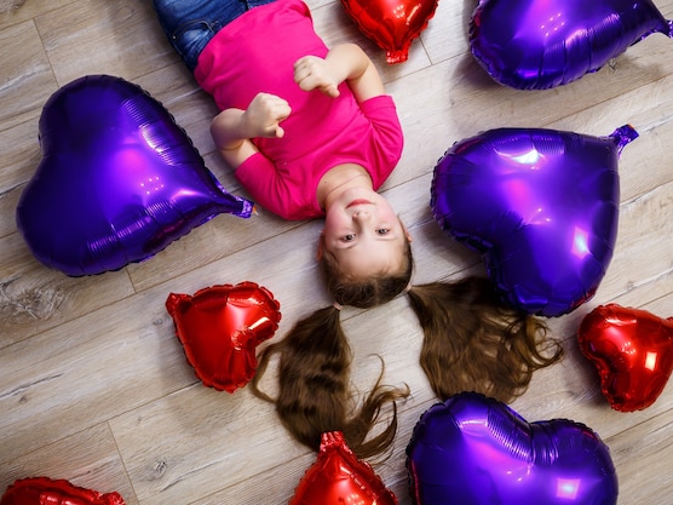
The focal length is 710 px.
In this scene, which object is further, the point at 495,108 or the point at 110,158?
the point at 495,108

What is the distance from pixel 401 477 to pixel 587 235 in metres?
0.57

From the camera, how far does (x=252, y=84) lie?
1311 millimetres

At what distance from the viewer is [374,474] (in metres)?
1.27

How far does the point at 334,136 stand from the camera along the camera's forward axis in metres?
1.32

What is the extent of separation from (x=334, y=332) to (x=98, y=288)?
465 mm

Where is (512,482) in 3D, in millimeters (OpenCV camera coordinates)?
(291, 379, 1172)

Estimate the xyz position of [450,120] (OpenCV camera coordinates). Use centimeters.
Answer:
(23, -27, 145)

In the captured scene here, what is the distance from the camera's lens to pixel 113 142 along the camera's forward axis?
1.21 metres

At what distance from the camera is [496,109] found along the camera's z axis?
4.79ft

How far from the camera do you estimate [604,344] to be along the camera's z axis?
1.31 meters

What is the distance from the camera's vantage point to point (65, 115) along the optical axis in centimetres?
124

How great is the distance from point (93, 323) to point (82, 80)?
0.46 metres

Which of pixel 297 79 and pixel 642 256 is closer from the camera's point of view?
pixel 297 79

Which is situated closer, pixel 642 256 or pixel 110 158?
pixel 110 158

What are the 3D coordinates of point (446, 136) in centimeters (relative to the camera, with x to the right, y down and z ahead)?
(22, -24, 144)

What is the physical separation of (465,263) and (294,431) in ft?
1.54

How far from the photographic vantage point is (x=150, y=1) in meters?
1.42

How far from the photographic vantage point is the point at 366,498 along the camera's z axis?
3.98ft

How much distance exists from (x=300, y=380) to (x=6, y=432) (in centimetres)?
56

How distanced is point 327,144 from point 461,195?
0.26 metres
